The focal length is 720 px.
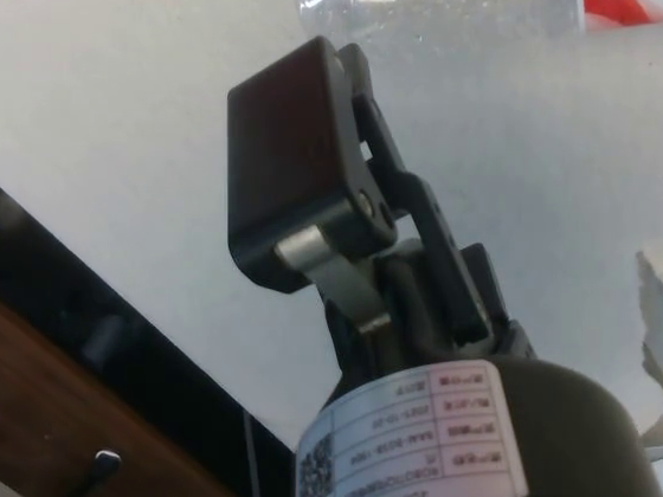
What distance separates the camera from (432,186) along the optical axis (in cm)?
41.4

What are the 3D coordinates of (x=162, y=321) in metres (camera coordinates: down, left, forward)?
(0.059, 0.137, 0.582)

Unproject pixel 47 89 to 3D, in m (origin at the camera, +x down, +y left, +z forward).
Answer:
(-0.096, 0.171, 0.436)

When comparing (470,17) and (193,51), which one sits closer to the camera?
(470,17)

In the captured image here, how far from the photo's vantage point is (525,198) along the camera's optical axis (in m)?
0.404

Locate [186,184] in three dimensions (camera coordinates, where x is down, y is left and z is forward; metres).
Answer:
(-0.042, 0.094, 0.464)

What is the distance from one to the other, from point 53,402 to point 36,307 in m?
0.161

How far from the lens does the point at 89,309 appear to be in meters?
0.684

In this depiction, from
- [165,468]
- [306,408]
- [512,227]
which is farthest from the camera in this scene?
[165,468]

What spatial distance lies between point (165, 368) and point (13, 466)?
42.5 centimetres

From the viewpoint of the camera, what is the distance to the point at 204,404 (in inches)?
29.19

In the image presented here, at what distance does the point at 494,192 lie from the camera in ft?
1.335

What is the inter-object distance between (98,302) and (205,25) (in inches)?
14.25

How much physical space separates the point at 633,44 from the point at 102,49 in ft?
0.900

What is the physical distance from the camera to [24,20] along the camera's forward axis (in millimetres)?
405

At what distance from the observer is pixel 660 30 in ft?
1.060

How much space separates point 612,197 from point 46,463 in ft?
2.704

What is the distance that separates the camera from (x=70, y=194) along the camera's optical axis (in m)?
0.500

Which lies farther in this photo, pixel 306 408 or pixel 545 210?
pixel 306 408

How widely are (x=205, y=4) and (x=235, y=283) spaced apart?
21.4cm

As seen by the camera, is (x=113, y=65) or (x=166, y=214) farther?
(x=166, y=214)

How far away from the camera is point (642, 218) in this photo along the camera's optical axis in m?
0.394

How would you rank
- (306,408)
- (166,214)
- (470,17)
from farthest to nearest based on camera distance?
(306,408) → (166,214) → (470,17)
